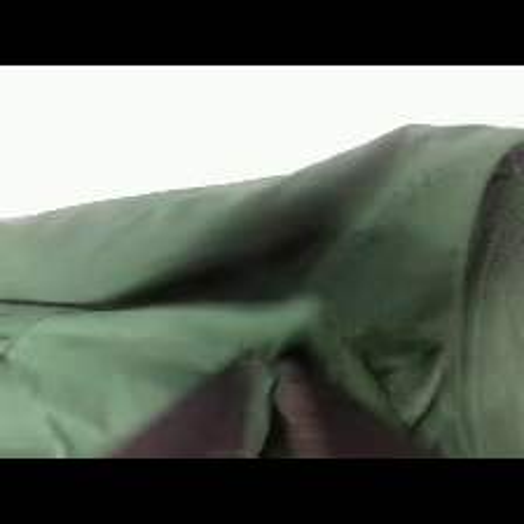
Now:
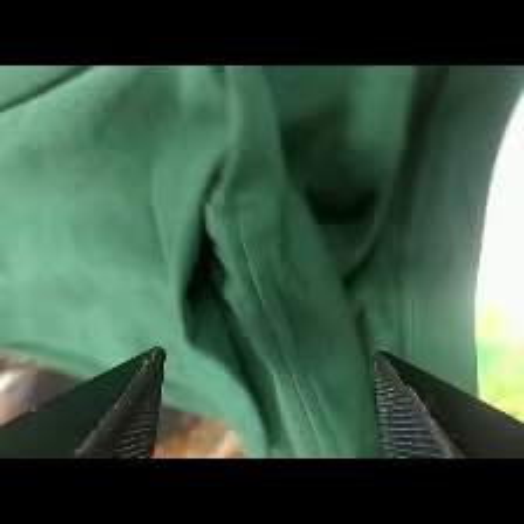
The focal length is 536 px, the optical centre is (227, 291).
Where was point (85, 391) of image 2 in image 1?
on the gripper
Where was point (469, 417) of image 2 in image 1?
on the gripper
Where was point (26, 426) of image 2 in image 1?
on the gripper
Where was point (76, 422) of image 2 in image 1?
on the gripper
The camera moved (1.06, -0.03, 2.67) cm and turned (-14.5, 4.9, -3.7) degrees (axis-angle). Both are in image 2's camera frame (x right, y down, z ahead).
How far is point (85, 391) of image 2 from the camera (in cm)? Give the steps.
Match in image 1: it moves with the camera, so can't triangulate
Depth ~ 13.5 cm
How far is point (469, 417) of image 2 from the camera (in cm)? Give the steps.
Match in image 1: it moves with the camera, so can't triangulate
Depth ~ 12.2 cm
